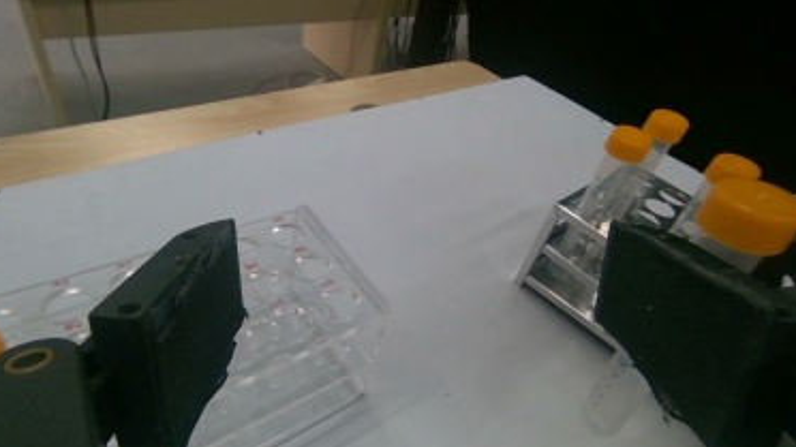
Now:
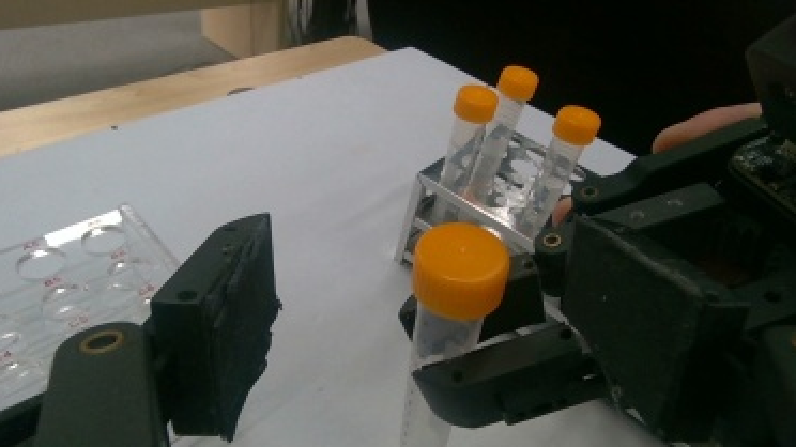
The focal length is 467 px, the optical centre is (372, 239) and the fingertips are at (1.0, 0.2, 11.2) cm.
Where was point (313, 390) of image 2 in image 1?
[439, 395]
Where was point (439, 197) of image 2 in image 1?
[571, 228]
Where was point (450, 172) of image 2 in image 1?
[588, 205]
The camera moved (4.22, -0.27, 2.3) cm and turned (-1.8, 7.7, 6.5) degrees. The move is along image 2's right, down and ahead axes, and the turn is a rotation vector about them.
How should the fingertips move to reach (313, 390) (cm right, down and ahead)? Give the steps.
In image 1: (439, 395)
Lens distortion: small
With the camera's turn undone = (439, 395) rotated by (1.8, -7.7, -6.5) degrees = (392, 372)
Disparity in x = 392 − 313 = 79 px
Pixels from centre = 392 − 372 = 20 px
Depth = (focal length × move right − pixels from centre × move ahead) / disparity = (467 × 4.22 − 20 × 2.3) / 79 = (1970.74 − 46) / 79 = 1924.74 / 79 = 24.4 cm
Right of the camera = (x − centre x) × depth / focal length = (313 − 372) × 24.4 / 467 = -3.1 cm
Down from the camera = (y − centre y) × depth / focal length = (390 − 239) × 24.4 / 467 = 7.9 cm
Offset = (right, down, depth) − fingertips = (-3.1, 7.9, 24.4) − (1.0, 0.2, 11.2) = (-4.1, 7.7, 13.2) cm
If I closed now, would that point be between the fingertips? no
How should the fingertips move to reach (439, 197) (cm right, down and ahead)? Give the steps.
In image 1: (571, 228)
Lens distortion: small
With the camera's turn undone = (571, 228) rotated by (1.8, -7.7, -6.5) degrees = (498, 196)
Disparity in x = 498 − 439 = 59 px
Pixels from centre = 498 − 372 = 126 px
Depth = (focal length × move right − pixels from centre × move ahead) / disparity = (467 × 4.22 − 126 × 2.3) / 59 = (1970.74 − 289.8) / 59 = 1680.94 / 59 = 28.5 cm
Right of the camera = (x − centre x) × depth / focal length = (439 − 372) × 28.5 / 467 = 4.1 cm
Down from the camera = (y − centre y) × depth / focal length = (197 − 239) × 28.5 / 467 = -2.6 cm
Offset = (right, down, depth) − fingertips = (4.1, -2.6, 28.5) − (1.0, 0.2, 11.2) = (3.1, -2.8, 17.3) cm
If I closed now, would that point be between the fingertips? no
